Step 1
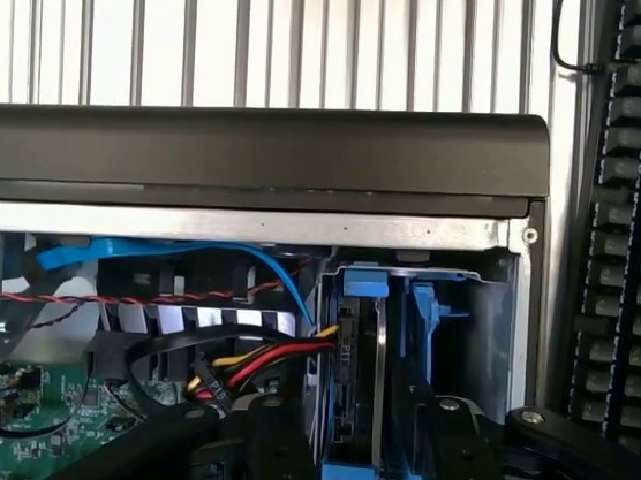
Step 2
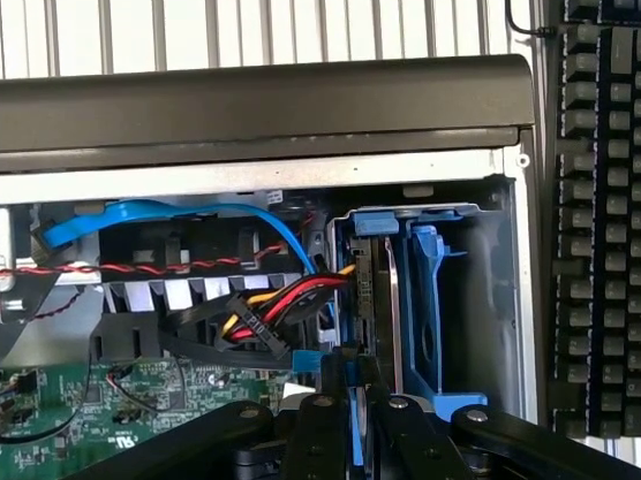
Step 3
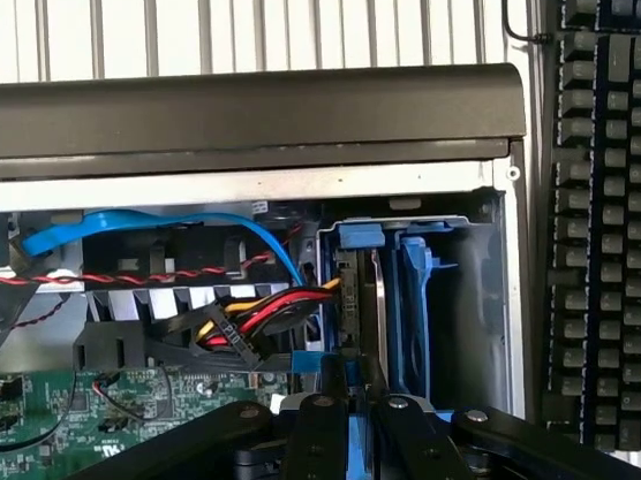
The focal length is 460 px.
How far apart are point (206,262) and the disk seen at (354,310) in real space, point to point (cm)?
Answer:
My estimate is 8.6 cm.
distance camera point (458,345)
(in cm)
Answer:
About 22.6 cm.
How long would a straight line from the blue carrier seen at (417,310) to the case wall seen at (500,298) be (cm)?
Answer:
It comes to 3.9 cm.
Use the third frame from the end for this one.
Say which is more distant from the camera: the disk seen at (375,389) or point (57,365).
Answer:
Point (57,365) is more distant.
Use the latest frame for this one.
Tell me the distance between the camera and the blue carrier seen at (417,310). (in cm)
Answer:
The camera is 20.5 cm from the blue carrier seen at (417,310).
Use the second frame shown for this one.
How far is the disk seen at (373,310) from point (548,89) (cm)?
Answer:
Around 25.3 cm.
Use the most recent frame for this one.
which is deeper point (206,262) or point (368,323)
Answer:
My answer is point (206,262).
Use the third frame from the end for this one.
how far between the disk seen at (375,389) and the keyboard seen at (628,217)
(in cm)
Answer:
Roughly 21.5 cm.
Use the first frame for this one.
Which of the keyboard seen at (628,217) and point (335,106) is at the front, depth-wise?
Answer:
That's the keyboard seen at (628,217).
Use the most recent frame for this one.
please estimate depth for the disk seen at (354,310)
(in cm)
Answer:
Somewhere near 17.5 cm.
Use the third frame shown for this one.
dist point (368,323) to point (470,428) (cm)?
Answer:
8.3 cm or so.
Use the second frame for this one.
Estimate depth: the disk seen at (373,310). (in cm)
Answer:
The depth is 18.3 cm.
